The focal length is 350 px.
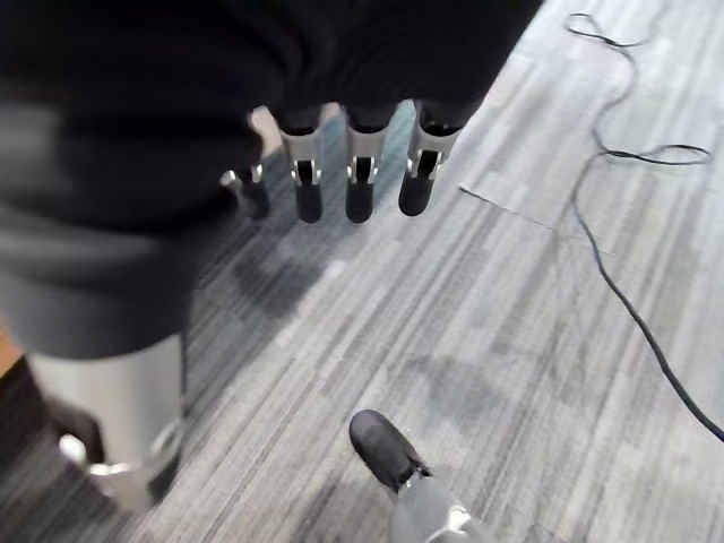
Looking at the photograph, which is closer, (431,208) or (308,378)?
(308,378)

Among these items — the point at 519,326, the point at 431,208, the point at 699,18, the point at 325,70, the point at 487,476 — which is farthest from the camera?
the point at 699,18

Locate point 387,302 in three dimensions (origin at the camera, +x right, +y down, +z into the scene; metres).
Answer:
(0.059, 0.019, 0.624)

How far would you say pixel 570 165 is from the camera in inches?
28.38

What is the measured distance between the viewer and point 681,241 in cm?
63.8

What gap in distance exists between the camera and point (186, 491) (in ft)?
1.706

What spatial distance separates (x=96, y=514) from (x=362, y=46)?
689 millimetres

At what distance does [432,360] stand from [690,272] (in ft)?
1.570

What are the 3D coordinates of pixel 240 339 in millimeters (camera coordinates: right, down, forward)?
(-195, 83, 608)

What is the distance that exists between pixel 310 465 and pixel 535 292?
466 millimetres

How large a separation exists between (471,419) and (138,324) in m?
0.553

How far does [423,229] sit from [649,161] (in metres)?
0.486

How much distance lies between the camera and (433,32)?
66 mm

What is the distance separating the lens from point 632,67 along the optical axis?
83.5 centimetres

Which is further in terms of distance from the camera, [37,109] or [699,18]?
[699,18]

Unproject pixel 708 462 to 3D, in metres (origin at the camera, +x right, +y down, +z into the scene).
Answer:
(0.504, 0.243, 0.497)

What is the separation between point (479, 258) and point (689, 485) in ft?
1.440

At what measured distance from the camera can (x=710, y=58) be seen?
0.837 metres

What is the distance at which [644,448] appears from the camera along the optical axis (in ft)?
1.670

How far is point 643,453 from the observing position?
1.664ft

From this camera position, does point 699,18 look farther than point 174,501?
Yes

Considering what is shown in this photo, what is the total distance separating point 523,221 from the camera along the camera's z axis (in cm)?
67.4

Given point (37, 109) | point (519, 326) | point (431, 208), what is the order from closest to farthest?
point (37, 109), point (519, 326), point (431, 208)
